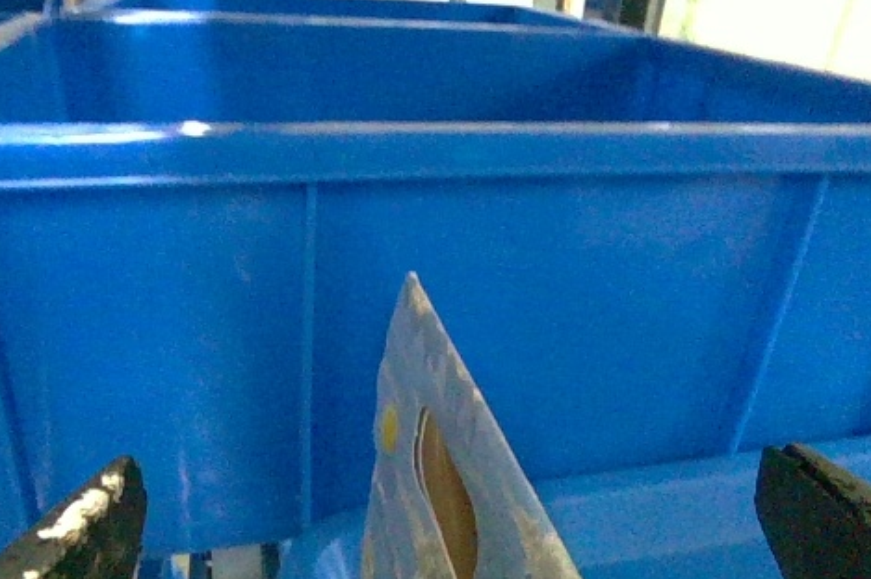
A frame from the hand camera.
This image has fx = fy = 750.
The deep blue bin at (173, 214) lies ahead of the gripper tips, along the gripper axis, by 132 millimeters.
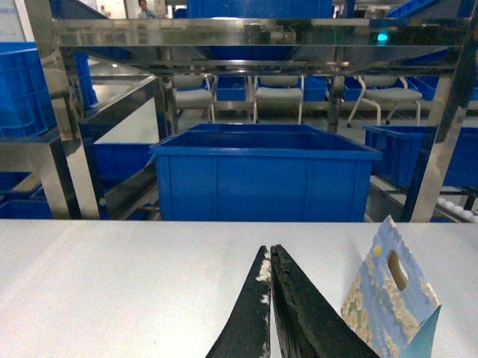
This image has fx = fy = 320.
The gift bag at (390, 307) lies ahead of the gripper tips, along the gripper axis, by 126 millimeters.
